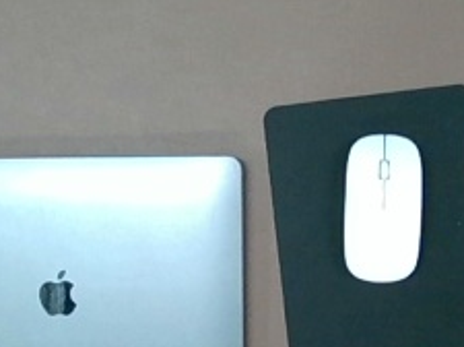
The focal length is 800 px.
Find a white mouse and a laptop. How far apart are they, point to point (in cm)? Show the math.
White mouse: pixel (382, 178), depth ≈ 61.0 cm
Laptop: pixel (52, 288), depth ≈ 64.7 cm
Difference in the image plane ≈ 27.6 cm
Depth difference = 64.7 - 61.0 = 3.7 cm
Distance = √(difference in the image plane² + depth difference²) = √(27.6² + 3.7²) = 27.8 cm
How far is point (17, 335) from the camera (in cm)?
65.3
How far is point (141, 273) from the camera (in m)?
0.640
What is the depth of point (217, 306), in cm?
63.8
